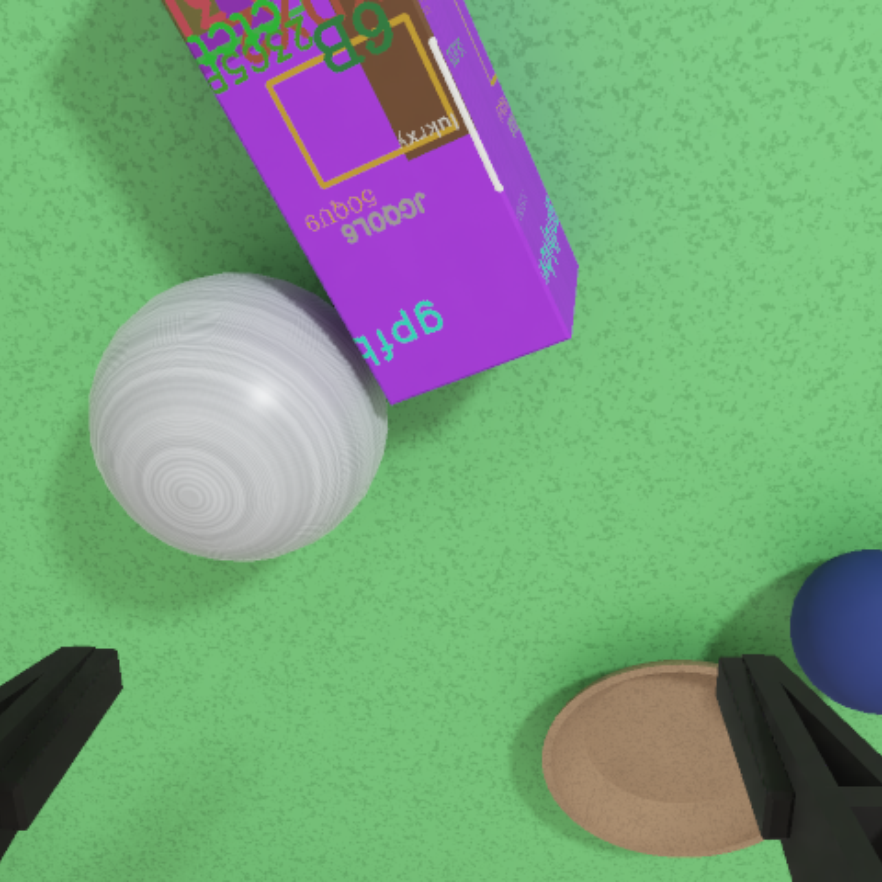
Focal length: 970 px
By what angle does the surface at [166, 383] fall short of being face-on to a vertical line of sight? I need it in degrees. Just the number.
40
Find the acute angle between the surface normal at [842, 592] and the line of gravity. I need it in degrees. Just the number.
75
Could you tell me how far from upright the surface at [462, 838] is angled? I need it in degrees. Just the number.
90
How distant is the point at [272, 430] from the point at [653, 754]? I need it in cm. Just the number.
18.1
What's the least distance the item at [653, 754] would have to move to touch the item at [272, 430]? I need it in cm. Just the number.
9.6
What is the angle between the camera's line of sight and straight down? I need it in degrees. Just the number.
32
